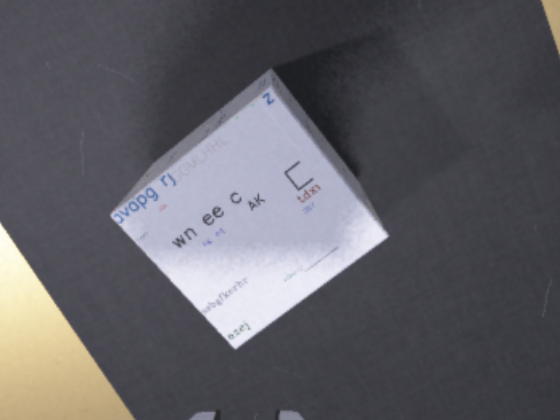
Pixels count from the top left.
[request] Is the box located at [251, 211] out past 35 centimetres from the camera?
[reply] No
[request] Of the two, the point at [377, 345] and the point at [230, 269], which one is farther back?
[reply] point at [377, 345]
[request] How far is the point at [155, 399] located from the box located at [251, 211] in centimetres? Number only.
[reply] 17.2
[request] Which of these is closer to the viewer: the point at [179, 203] or the point at [399, 200]?
[reply] point at [179, 203]
[request] Let me know the depth of the point at [155, 399]. Report lengths in centimetres. Number only.
[reply] 35.0
